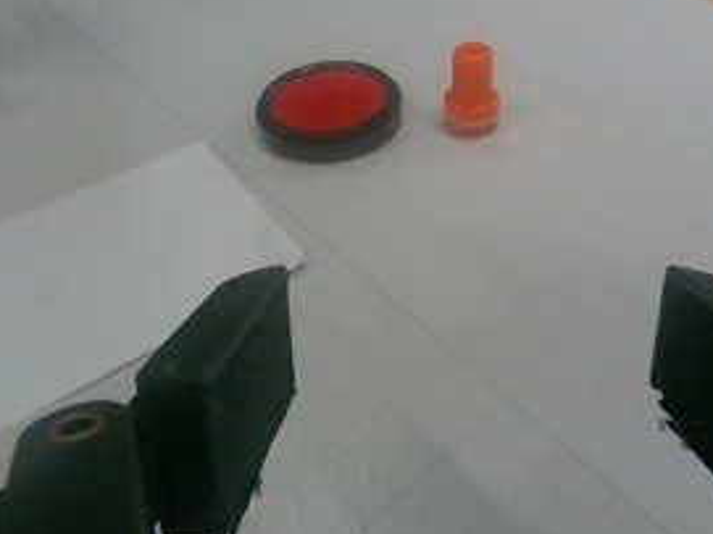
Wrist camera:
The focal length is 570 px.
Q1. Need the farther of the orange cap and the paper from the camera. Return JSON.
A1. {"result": "orange cap"}

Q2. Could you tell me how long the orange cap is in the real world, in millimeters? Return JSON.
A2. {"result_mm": 40}

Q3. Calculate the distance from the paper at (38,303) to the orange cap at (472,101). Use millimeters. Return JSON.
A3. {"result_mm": 193}

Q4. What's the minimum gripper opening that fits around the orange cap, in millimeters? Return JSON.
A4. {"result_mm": 21}

